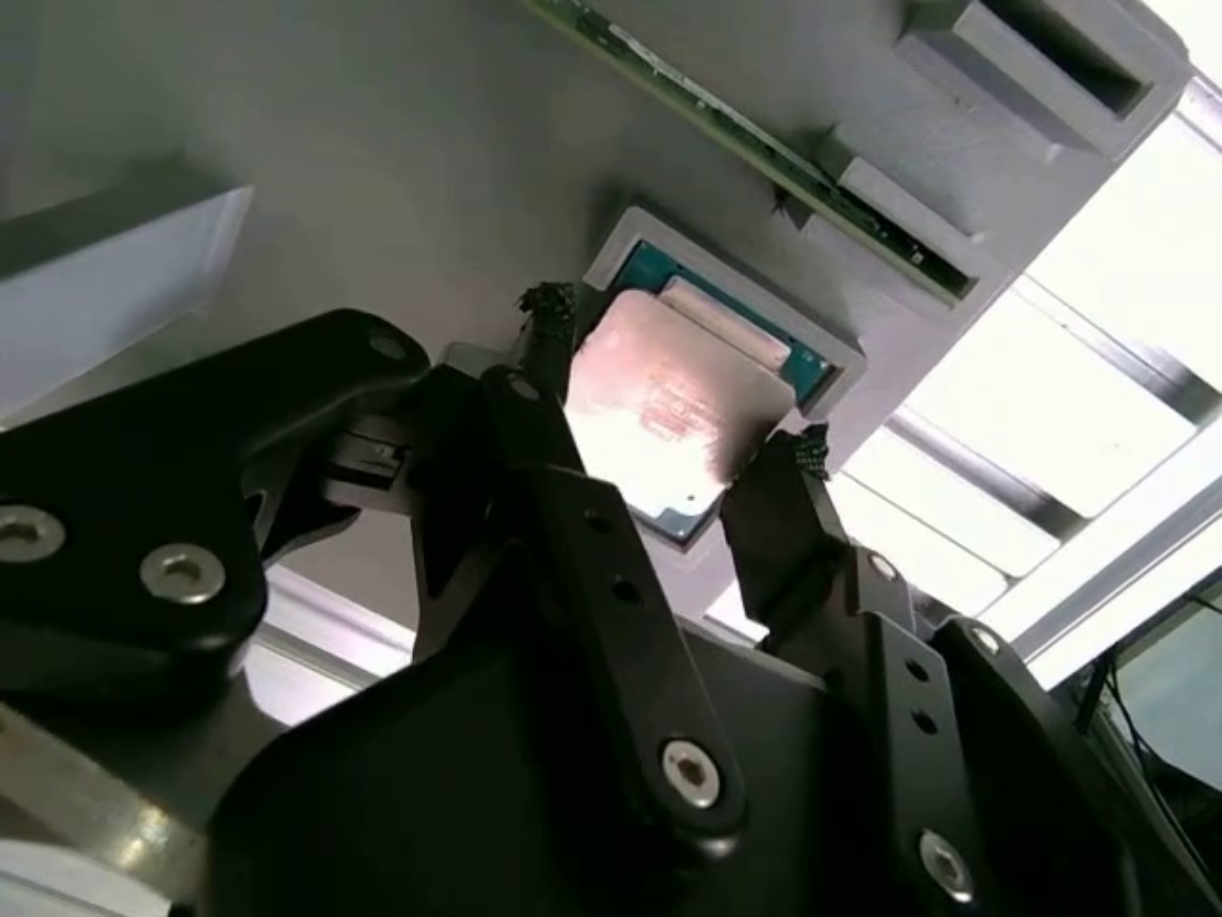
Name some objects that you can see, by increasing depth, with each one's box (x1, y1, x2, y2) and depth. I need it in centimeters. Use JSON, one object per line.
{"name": "gray plastic slot holder", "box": [899, 0, 1191, 160], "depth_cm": 11.7}
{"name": "gray plastic slot holder", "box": [0, 164, 252, 418], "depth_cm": 12.0}
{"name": "gray plastic slot holder", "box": [787, 132, 999, 283], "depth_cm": 12.2}
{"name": "green RAM stick", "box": [523, 0, 976, 306], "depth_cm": 12.6}
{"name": "gray plastic slot holder", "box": [584, 204, 867, 418], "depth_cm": 15.2}

